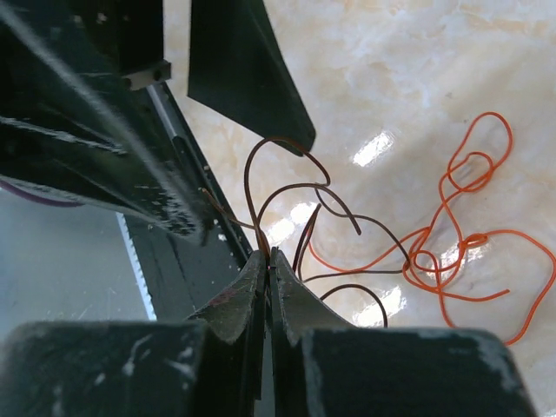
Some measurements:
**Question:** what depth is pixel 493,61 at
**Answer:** 0.225 m

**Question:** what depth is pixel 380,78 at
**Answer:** 0.267 m

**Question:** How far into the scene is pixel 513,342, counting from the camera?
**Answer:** 0.194 m

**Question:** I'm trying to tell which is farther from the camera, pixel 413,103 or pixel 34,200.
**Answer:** pixel 34,200

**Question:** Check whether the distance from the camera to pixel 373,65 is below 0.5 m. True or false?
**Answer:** true

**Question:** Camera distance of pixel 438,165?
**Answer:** 0.233 m

